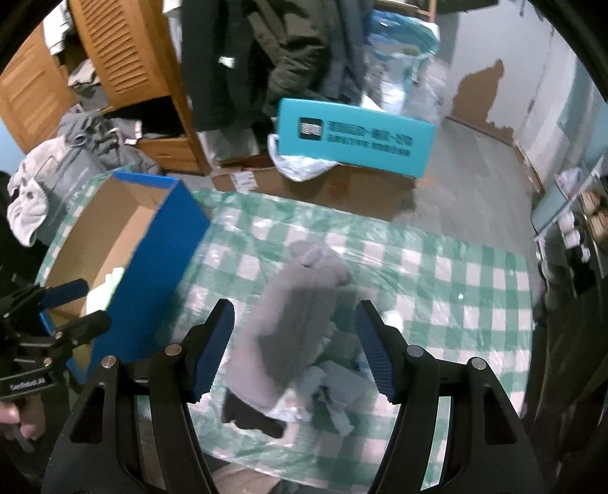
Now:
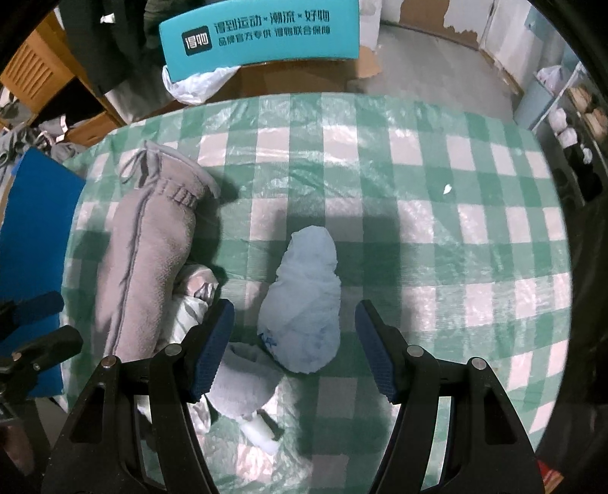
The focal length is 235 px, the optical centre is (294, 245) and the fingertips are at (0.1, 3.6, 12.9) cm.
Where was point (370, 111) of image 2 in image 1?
[430, 245]
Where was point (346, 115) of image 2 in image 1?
[417, 245]
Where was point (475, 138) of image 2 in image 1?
[484, 265]
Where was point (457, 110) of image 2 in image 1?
[478, 245]
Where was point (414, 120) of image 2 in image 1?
[452, 252]
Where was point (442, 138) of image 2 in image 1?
[465, 265]
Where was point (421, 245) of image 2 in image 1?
[440, 326]
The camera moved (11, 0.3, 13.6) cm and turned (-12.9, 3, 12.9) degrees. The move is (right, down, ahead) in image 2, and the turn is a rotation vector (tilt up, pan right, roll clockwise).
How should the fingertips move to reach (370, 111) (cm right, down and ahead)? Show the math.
In image 1: (430, 245)
Lens distortion: too large to triangulate
Depth by eye ≈ 18.0 cm
Right of the camera ≈ 6.9 cm
Down from the camera ≈ -12.2 cm
Offset = (right, down, depth) − fingertips = (6.9, -12.2, 18.0) − (0.1, 3.6, 12.9) = (6.8, -15.8, 5.1) cm
Would the fingertips close on that exact spot? no
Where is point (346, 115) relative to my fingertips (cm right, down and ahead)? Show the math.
In image 1: (417, 245)
Lens distortion: too large to triangulate
Depth by eye ≈ 18.3 cm
Right of the camera ≈ 4.7 cm
Down from the camera ≈ -11.7 cm
Offset = (right, down, depth) − fingertips = (4.7, -11.7, 18.3) − (0.1, 3.6, 12.9) = (4.6, -15.3, 5.4) cm
Would the fingertips close on that exact spot? no
